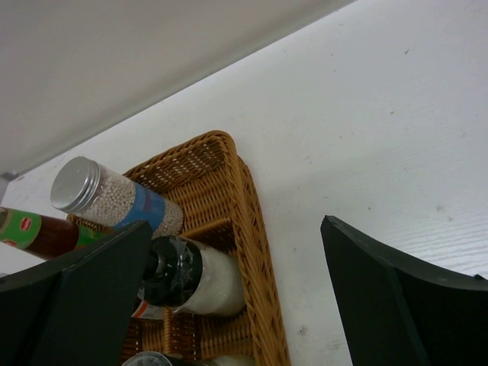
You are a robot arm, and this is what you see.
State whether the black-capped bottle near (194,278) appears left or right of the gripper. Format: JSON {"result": "left"}
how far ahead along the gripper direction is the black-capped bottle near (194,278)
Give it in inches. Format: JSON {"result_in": 0.7}
